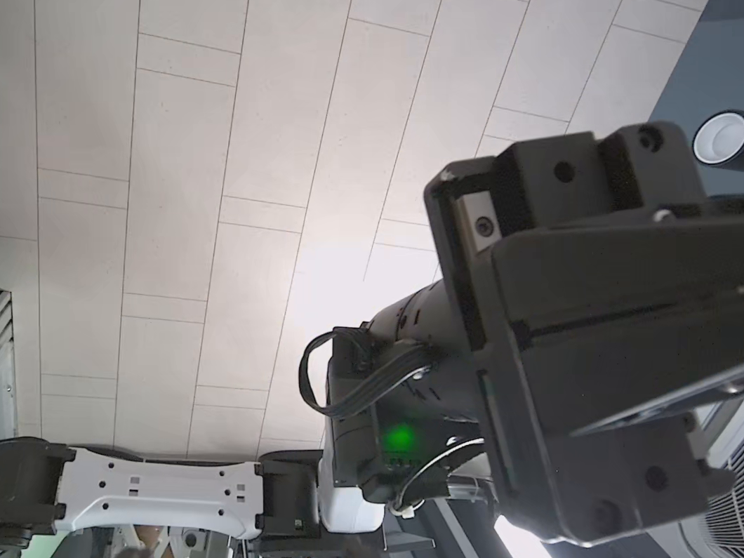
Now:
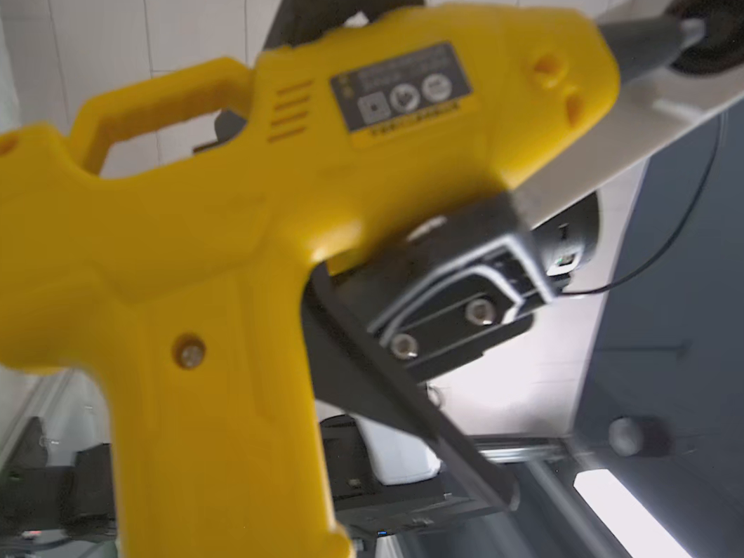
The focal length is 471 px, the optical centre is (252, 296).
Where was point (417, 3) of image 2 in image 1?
moved
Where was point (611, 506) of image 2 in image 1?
[528, 552]
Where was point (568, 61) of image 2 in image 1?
moved
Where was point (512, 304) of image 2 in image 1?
moved
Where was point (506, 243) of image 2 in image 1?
moved
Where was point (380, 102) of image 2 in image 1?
moved
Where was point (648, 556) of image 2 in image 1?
out of view
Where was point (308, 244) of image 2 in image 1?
moved
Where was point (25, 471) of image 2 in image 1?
out of view
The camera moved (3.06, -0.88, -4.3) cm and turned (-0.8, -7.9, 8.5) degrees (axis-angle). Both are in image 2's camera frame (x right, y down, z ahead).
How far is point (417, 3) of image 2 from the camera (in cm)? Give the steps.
Match in image 1: it moved, so can't triangulate
Estimated depth: about 10.9 cm
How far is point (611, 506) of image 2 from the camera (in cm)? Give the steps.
Match in image 1: (528, 552)
Lens distortion: small, but non-square pixels can throw off triangulation
Estimated depth: about 70.6 cm
